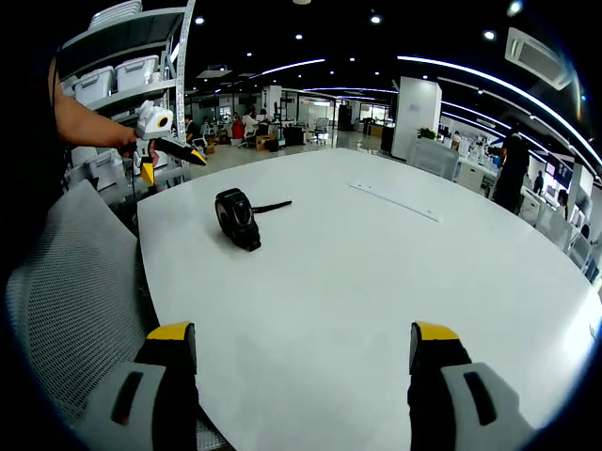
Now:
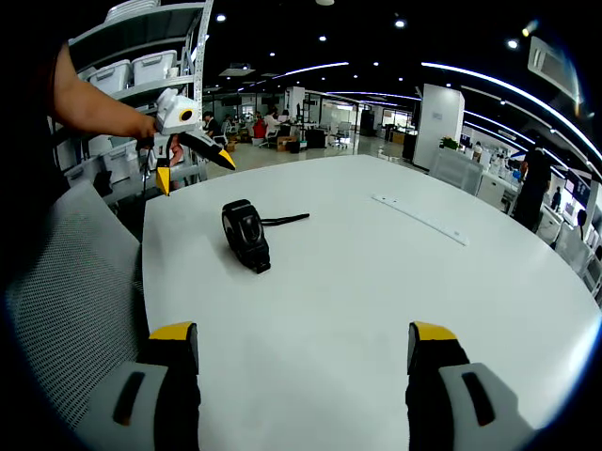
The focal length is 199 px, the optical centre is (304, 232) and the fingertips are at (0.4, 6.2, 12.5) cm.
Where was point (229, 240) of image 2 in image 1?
[222, 224]
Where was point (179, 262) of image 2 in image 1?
[177, 249]
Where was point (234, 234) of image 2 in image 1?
[228, 217]
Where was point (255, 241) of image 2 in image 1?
[246, 223]
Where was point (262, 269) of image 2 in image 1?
[254, 247]
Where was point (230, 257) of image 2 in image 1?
[223, 240]
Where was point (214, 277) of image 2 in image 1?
[209, 258]
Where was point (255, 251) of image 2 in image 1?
[247, 231]
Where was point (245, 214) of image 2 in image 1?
[237, 199]
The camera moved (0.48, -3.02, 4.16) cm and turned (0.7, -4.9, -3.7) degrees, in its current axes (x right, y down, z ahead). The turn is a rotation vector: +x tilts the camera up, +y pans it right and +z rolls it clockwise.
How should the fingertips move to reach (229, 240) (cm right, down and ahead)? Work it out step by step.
In image 1: (222, 224)
Lens distortion: small
With the camera's turn undone = (222, 224) rotated by (-0.7, 4.9, 3.7) degrees = (242, 222)
Shift in y = 222 − 240 = -18 px
Pixels from centre = 222 − 232 = -10 px
Depth = (focal length × move down − pixels from centre × move ahead) ÷ shift = (199 × (-3.02) − (-10) × 4.16) ÷ (-18) = (-600.98 − (-41.6)) ÷ (-18) = -559.38 ÷ (-18) = 31.1 cm
Right of the camera ≈ -12.2 cm
Down from the camera ≈ 1.3 cm
Offset = (right, down, depth) − fingertips = (-12.2, 1.3, 31.1) − (0.4, 6.2, 12.5) = (-12.6, -4.9, 18.6) cm
Between the fingers? no
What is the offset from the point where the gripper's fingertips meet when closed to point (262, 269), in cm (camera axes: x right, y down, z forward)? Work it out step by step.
In image 1: (254, 247)
Lens distortion: small
With the camera's turn undone = (254, 247) rotated by (-0.7, 4.9, 3.7) degrees = (271, 246)
Shift in y = 246 − 269 = -23 px
Pixels from centre = 246 − 232 = 14 px
Depth = (focal length × move down − pixels from centre × move ahead) ÷ shift = (199 × (-3.02) − 14 × 4.16) ÷ (-23) = (-600.98 − 58.24) ÷ (-23) = -659.22 ÷ (-23) = 28.7 cm
Right of the camera ≈ -6.2 cm
Down from the camera ≈ 5.5 cm
Offset = (right, down, depth) − fingertips = (-6.2, 5.5, 28.7) − (0.4, 6.2, 12.5) = (-6.6, -0.7, 16.2) cm
Between the fingers? no
